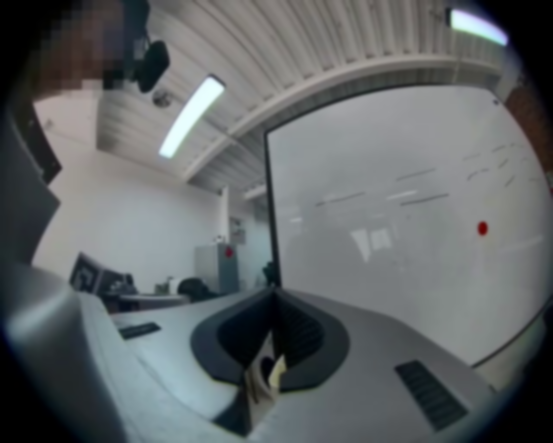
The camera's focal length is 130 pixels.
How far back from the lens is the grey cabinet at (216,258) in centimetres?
About 212 cm from the camera.
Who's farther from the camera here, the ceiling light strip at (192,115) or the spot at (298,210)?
The more distant is the ceiling light strip at (192,115).
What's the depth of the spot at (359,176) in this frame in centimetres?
Roughly 31 cm.
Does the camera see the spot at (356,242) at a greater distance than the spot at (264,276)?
No
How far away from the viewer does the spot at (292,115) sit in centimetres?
Around 165 cm.
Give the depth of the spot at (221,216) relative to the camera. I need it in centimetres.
Roughly 320 cm.
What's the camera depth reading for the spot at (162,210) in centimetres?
The depth is 205 cm.
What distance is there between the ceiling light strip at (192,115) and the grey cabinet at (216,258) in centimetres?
Looks like 210 cm.
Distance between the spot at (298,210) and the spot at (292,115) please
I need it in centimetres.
Around 201 cm.
